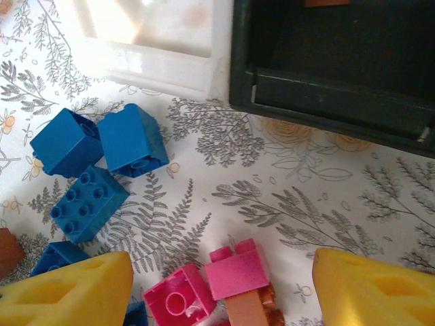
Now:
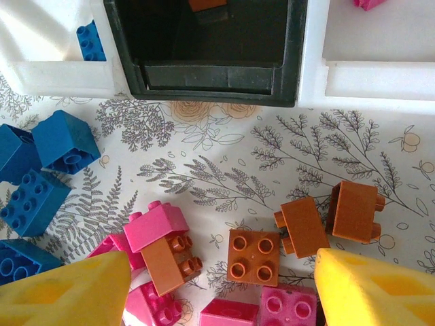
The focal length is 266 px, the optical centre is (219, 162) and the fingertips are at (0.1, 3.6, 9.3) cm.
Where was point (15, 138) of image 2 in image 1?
[77, 129]
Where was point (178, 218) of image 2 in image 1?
[265, 262]
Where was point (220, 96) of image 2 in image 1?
[349, 129]
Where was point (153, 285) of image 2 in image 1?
out of view
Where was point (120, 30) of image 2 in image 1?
[244, 28]
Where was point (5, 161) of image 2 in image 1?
[62, 155]
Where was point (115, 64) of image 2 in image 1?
[221, 65]
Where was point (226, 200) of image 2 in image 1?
[321, 247]
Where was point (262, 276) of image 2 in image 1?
out of view
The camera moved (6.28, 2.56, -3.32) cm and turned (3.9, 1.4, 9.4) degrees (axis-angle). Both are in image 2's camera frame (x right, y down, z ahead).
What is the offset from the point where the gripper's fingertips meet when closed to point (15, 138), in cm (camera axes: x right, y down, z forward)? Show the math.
Same point in image 1: (77, 129)
Lens distortion: small
Corrected for the turn = (77, 129) rotated by (-3.9, -1.4, -9.4) degrees = (67, 171)
Parallax in x = 67 - 15 = 52 px
Pixels from centre = 67 - 219 = -152 px
Depth = (focal length · move right - pixels from centre · move ahead) / parallax = (266 · 6.28 - (-152) · (-3.32)) / 52 = (1670.48 - 504.64) / 52 = 1165.84 / 52 = 22.4 cm
Right of the camera ≈ -17.4 cm
Down from the camera ≈ -2.0 cm
Offset = (right, down, depth) - fingertips = (-17.4, -2.0, 22.4) - (0.1, 3.6, 9.3) = (-17.5, -5.6, 13.1) cm
If I closed now, would that point be between the fingertips? no
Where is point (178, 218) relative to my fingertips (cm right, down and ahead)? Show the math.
Same point in image 1: (265, 262)
Lens distortion: small
Corrected for the turn = (265, 262) rotated by (-3.9, -1.4, -9.4) degrees = (277, 274)
Parallax in x = 277 - 178 = 99 px
Pixels from centre = 277 - 219 = 58 px
Depth = (focal length · move right - pixels from centre · move ahead) / parallax = (266 · 6.28 - 58 · (-3.32)) / 99 = (1670.48 - (-192.56)) / 99 = 1863.04 / 99 = 18.8 cm
Right of the camera = (x - centre x) · depth / focal length = (178 - 219) · 18.8 / 266 = -2.9 cm
Down from the camera = (y - centre y) · depth / focal length = (218 - 162) · 18.8 / 266 = 4.0 cm
Offset = (right, down, depth) - fingertips = (-2.9, 4.0, 18.8) - (0.1, 3.6, 9.3) = (-3.0, 0.4, 9.5) cm
If I closed now, would that point be between the fingertips? no
